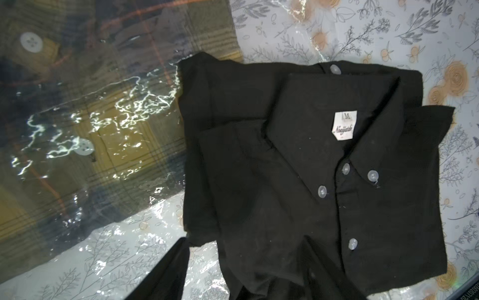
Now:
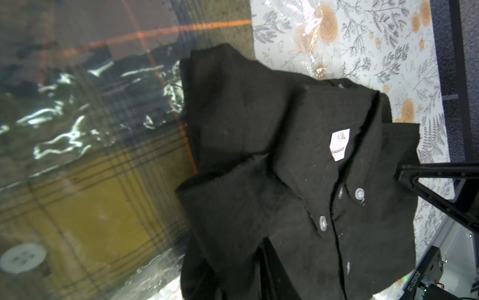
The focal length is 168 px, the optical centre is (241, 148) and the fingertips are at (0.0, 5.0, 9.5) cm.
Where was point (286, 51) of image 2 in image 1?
[279, 22]
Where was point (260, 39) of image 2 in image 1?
[253, 15]
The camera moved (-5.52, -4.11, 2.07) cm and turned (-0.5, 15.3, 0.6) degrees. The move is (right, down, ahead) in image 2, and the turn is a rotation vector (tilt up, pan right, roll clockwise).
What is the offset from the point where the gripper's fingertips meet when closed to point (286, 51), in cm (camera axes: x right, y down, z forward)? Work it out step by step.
Same point in image 1: (279, 22)
Lens distortion: small
Corrected for the turn = (279, 22) rotated by (0.5, -15.3, -0.6) degrees = (232, 22)
Disparity in x = 232 - 286 = -54 px
Pixels from centre = 232 - 241 = -9 px
Depth = (focal length × move right - pixels from centre × move ahead) / disparity = (168 × (-5.52) - (-9) × 2.07) / (-54) = (-927.36 - (-18.63)) / (-54) = -908.73 / (-54) = 16.8 cm
Right of the camera ≈ 4.4 cm
Down from the camera ≈ -9.1 cm
From the fingertips = (right, down, depth) - fingertips = (4.4, -9.1, 16.8) - (0.0, 5.0, 9.5) = (4.4, -14.1, 7.3) cm
Between the fingers? no
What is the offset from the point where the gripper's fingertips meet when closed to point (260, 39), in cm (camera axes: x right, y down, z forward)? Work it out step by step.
Same point in image 1: (253, 15)
Lens distortion: small
Corrected for the turn = (253, 15) rotated by (0.5, -15.3, -0.6) degrees = (206, 10)
Disparity in x = 206 - 260 = -54 px
Pixels from centre = 206 - 241 = -35 px
Depth = (focal length × move right - pixels from centre × move ahead) / disparity = (168 × (-5.52) - (-35) × 2.07) / (-54) = (-927.36 - (-72.45)) / (-54) = -854.91 / (-54) = 15.8 cm
Right of the camera ≈ 1.7 cm
Down from the camera ≈ -9.6 cm
From the fingertips = (right, down, depth) - fingertips = (1.7, -9.6, 15.8) - (0.0, 5.0, 9.5) = (1.7, -14.6, 6.3) cm
Between the fingers? no
